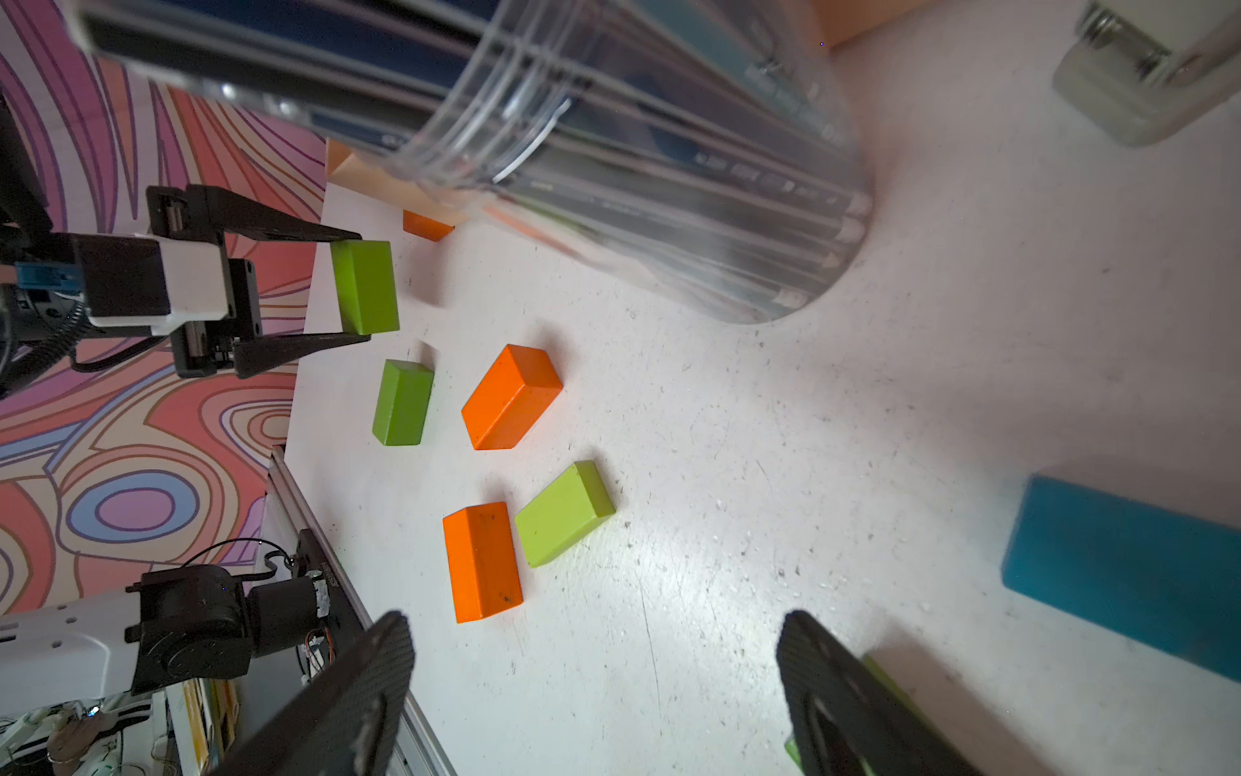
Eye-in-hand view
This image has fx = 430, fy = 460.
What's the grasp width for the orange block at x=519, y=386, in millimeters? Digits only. 39
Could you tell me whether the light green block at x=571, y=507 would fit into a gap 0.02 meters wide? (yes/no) no
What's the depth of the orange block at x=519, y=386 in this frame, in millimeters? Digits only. 239
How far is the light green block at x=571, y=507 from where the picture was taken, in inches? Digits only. 8.9
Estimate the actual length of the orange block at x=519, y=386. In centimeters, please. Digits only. 6.8
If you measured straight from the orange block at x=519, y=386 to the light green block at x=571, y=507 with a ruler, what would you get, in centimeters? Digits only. 6.7
